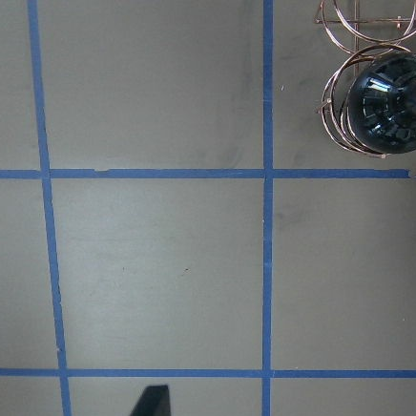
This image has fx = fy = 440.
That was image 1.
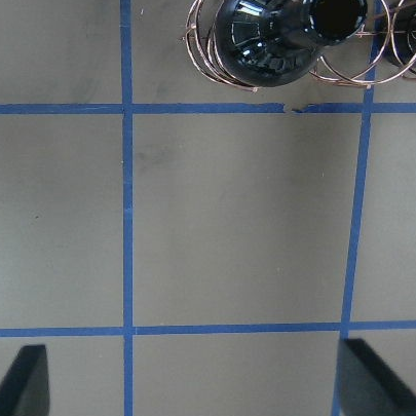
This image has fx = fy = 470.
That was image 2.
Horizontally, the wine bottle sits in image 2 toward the right.
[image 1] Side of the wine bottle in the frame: right.
